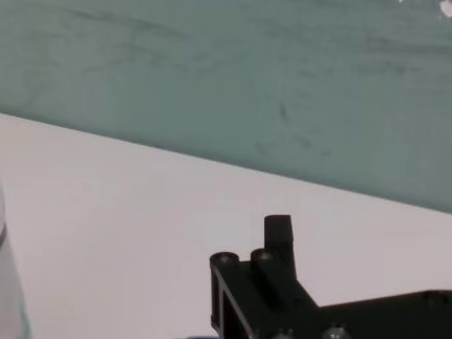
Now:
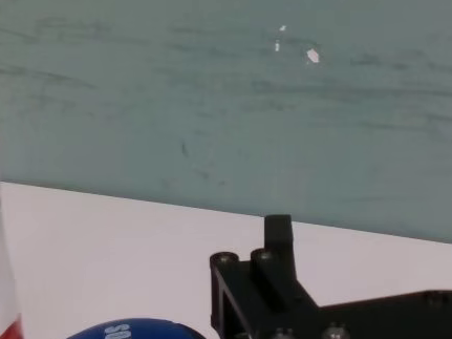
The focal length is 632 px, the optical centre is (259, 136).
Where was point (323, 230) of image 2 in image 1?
[444, 220]
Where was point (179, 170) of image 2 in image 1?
[277, 136]
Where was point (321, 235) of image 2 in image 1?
[442, 227]
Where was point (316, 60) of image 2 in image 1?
[451, 14]
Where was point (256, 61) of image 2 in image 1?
[373, 13]
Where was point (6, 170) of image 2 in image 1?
[97, 122]
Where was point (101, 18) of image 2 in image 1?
out of view
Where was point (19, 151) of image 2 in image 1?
[109, 103]
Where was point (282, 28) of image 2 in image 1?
out of view
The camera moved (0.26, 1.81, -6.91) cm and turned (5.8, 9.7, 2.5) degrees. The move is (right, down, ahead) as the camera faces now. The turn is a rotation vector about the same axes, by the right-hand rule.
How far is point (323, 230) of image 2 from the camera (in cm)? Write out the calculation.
Match in image 1: (444, 220)
Lens distortion: small
Corrected for the turn = (444, 220) rotated by (-5.8, -9.7, -2.5) degrees = (339, 276)
Shift in y = 276 - 230 = 46 px
Pixels from centre = 276 - 136 = 140 px
Depth = (focal length · move down - pixels from centre · move ahead) / shift = (632 · 1.81 - 140 · (-6.91)) / 46 = (1143.92 - (-967.4)) / 46 = 2111.32 / 46 = 45.9 cm
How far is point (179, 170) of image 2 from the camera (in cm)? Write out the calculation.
Match in image 1: (277, 136)
Lens distortion: small
Corrected for the turn = (277, 136) rotated by (-5.8, -9.7, -2.5) degrees = (171, 202)
Shift in y = 202 - 170 = 32 px
Pixels from centre = 202 - 136 = 66 px
Depth = (focal length · move down - pixels from centre · move ahead) / shift = (632 · 1.81 - 66 · (-6.91)) / 32 = (1143.92 - (-456.06)) / 32 = 1599.98 / 32 = 50.0 cm
